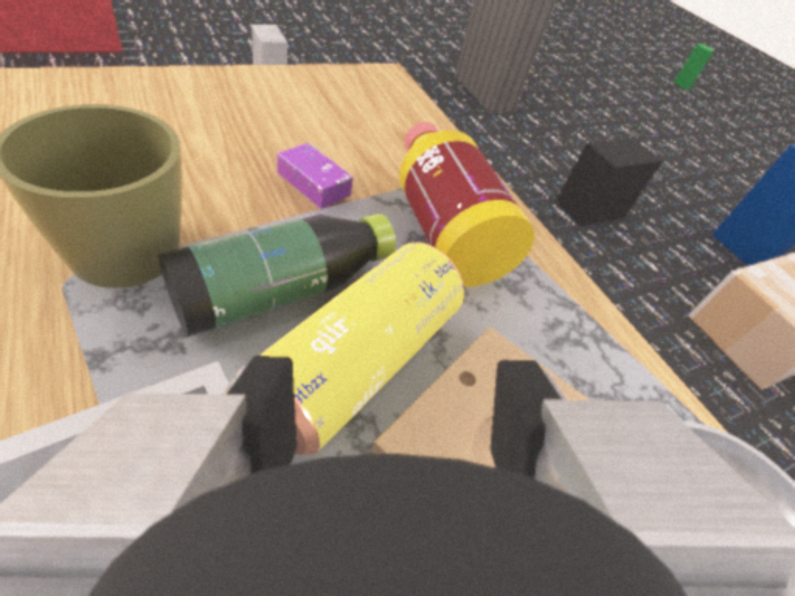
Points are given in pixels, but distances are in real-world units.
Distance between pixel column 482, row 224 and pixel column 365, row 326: 0.108 m
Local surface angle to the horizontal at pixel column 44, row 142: 84 deg
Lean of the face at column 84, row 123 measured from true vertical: 5 deg
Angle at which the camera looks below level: 47 deg
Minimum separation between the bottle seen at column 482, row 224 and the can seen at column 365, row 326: 0.015 m
